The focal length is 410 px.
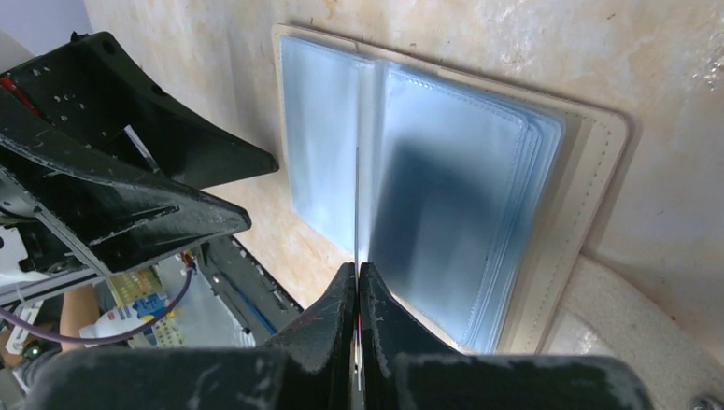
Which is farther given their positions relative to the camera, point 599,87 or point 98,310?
point 98,310

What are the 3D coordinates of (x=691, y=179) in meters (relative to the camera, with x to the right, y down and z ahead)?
(0.075, -0.006, 0.090)

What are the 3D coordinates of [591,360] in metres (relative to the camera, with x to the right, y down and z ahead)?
(0.019, 0.013, 0.033)

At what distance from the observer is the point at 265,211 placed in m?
0.296

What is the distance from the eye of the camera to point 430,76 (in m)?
0.135

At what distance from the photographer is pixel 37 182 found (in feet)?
0.616

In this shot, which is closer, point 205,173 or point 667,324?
point 667,324

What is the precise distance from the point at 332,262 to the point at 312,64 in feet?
0.382

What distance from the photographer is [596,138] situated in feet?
0.339

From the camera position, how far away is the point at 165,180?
203 mm

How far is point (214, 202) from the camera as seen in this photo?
0.672 ft

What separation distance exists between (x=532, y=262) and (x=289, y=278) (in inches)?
8.26

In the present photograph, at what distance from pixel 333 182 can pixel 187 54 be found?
8.17 inches

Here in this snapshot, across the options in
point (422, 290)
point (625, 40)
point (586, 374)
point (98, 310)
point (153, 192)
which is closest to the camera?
point (586, 374)

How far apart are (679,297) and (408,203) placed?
0.088 m

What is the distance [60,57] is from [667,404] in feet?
0.954

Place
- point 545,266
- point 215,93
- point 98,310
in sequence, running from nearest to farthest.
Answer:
1. point 545,266
2. point 215,93
3. point 98,310

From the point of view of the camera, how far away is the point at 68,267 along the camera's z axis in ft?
1.401

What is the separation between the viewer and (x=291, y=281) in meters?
0.302

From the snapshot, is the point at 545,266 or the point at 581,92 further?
the point at 545,266

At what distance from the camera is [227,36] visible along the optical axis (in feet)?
0.834

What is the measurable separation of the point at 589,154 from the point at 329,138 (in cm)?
10.8

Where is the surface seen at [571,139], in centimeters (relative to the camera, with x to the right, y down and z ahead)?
(5.7, -1.8, 10.9)
